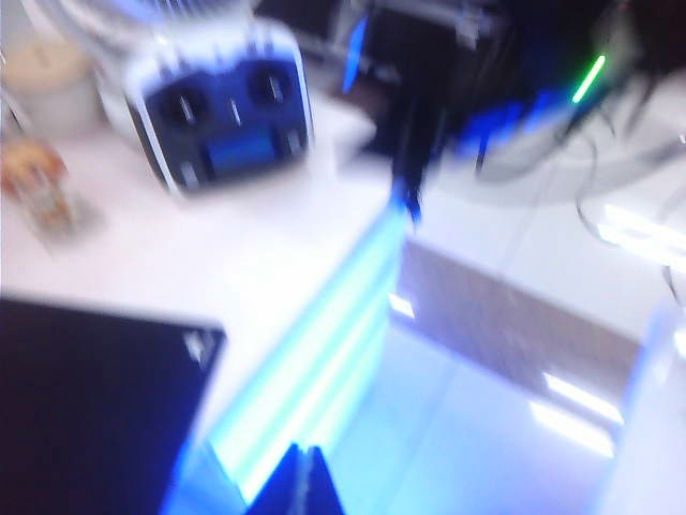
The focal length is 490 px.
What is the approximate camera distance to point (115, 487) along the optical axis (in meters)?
0.358

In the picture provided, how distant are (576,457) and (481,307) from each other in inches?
17.12

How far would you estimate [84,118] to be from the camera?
0.591 metres

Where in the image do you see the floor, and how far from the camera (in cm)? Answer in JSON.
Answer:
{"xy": [504, 408], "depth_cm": 120.4}

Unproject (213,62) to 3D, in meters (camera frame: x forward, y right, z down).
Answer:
(0.455, -0.129, -0.182)

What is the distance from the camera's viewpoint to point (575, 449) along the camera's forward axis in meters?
1.145

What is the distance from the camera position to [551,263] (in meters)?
1.497

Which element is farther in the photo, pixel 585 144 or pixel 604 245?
pixel 585 144

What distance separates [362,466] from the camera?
1.103 metres

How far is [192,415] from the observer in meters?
0.392

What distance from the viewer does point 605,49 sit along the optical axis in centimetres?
24.5

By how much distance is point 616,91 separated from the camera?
26.3cm

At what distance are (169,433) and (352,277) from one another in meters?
0.259

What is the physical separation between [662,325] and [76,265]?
0.583 m

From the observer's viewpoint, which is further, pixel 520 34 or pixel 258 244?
pixel 258 244

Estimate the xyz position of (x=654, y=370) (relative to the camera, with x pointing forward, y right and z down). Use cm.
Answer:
(45.1, 27.9, 10.3)

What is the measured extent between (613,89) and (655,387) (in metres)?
0.299
